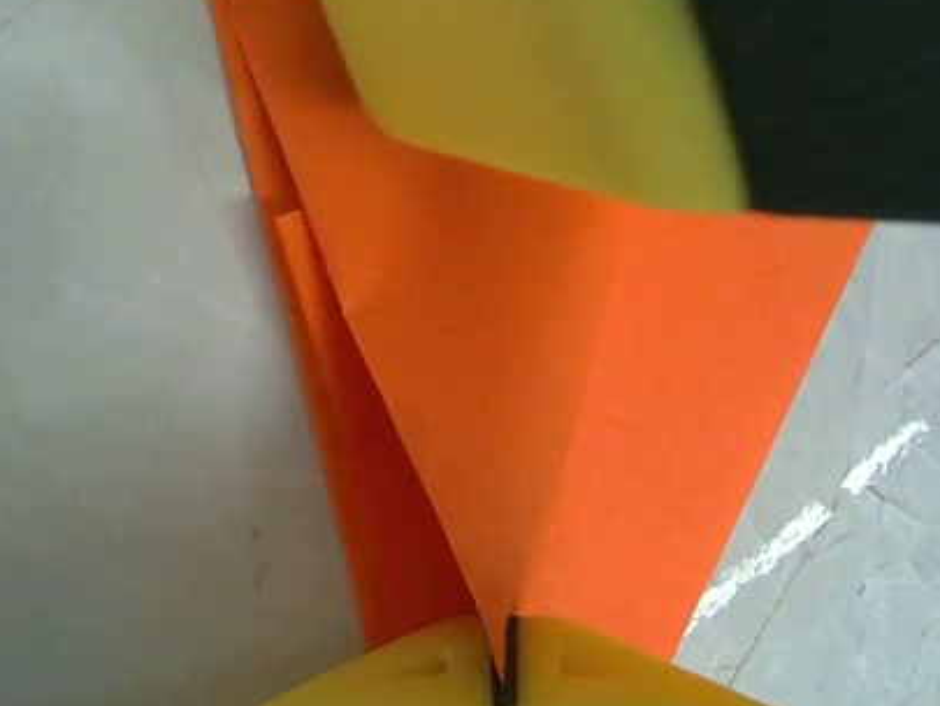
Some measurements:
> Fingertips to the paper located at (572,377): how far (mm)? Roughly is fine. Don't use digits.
Thirty-one millimetres
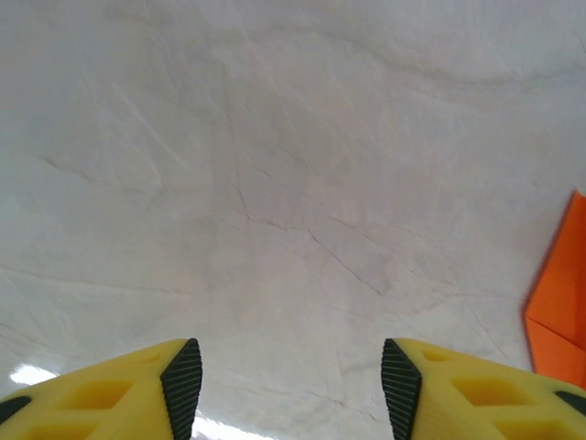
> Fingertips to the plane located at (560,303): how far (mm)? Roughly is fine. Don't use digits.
Two hundred fifty-three millimetres
